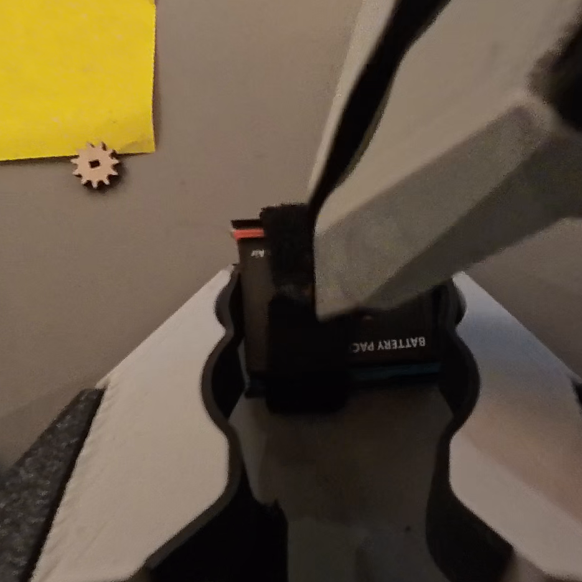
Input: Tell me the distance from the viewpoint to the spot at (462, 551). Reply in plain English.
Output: The depth of the spot at (462, 551) is 6.8 cm.
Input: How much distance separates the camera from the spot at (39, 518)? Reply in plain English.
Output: The distance between the camera and the spot at (39, 518) comes out to 7.1 cm.
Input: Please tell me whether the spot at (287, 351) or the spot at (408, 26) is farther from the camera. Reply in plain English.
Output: Between the spot at (287, 351) and the spot at (408, 26), the object deeper in the scene is the spot at (287, 351).
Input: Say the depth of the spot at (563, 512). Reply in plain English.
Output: The range from the camera to the spot at (563, 512) is 6.3 cm.
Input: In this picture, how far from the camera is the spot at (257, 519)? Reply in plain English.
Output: Looking through the camera, the spot at (257, 519) is about 14.0 cm away.
